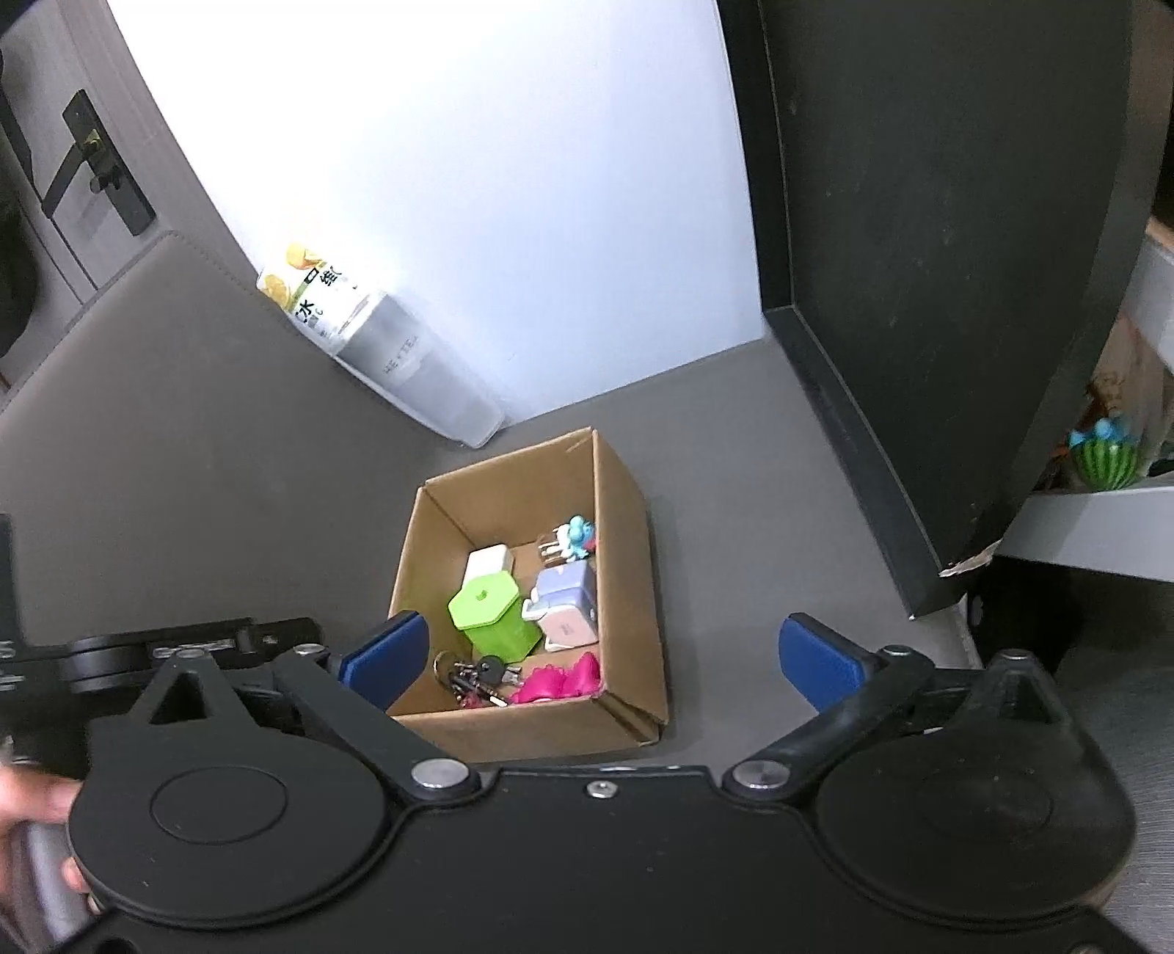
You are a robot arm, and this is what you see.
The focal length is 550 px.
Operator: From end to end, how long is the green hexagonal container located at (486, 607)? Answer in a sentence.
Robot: The longest side of the green hexagonal container located at (486, 607) is approximately 2.7 inches.
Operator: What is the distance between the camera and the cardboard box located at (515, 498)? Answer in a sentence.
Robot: The camera's distance to the cardboard box located at (515, 498) comes out to 17.0 inches.
